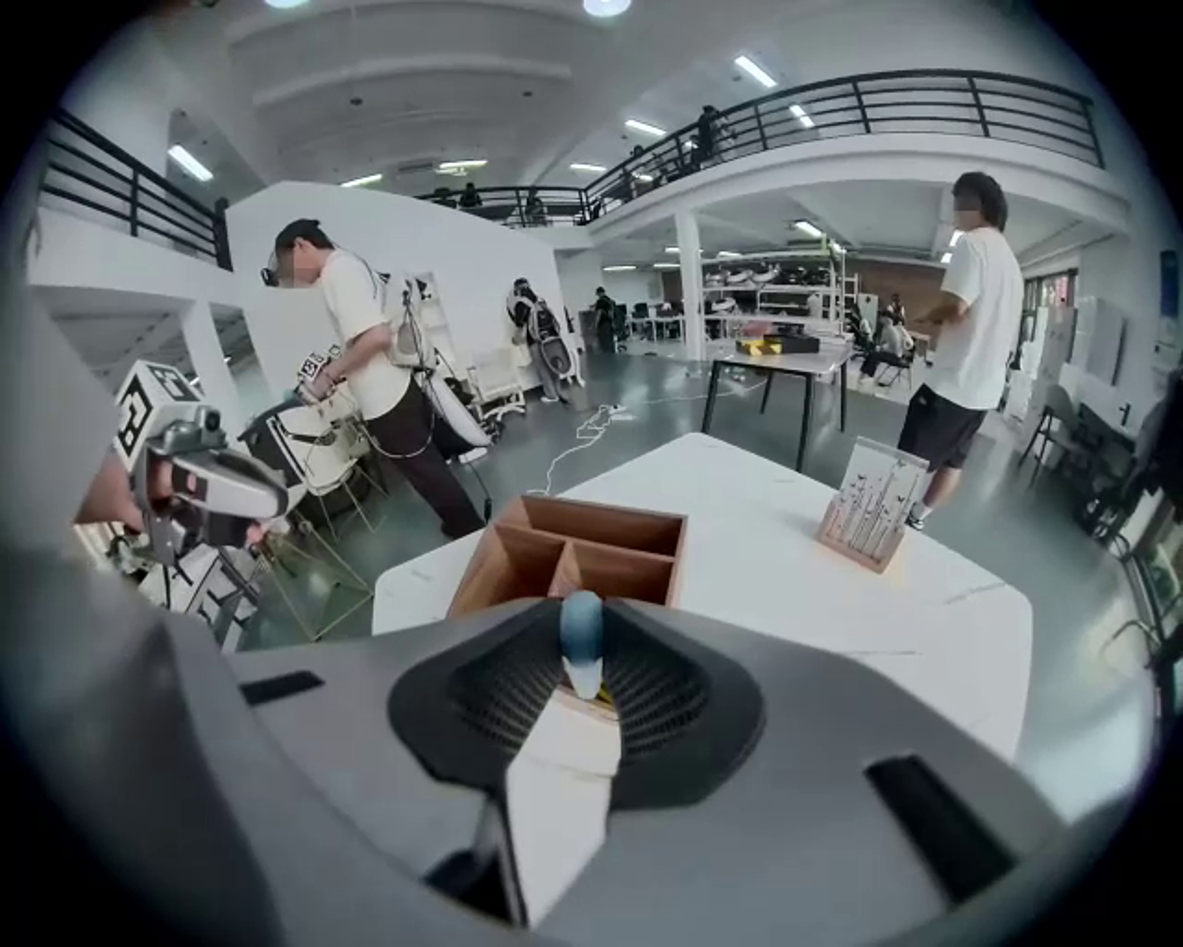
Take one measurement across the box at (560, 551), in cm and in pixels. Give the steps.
Real span: about 21.0 cm
Edge pixels: (474, 557), (681, 545)
Span in the image = sqrt((681 - 474)^2 + (557 - 545)^2) = 207 px
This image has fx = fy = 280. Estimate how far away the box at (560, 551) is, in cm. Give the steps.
Depth = focal length * real span / span in the image = 280 * 21.0 / 207 = 28.4 cm
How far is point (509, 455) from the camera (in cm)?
242.0
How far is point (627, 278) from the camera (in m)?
5.30
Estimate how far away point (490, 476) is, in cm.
218.6
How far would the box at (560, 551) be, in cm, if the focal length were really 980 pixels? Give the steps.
Depth = focal length * real span / span in the image = 980 * 21.0 / 207 = 99.4 cm
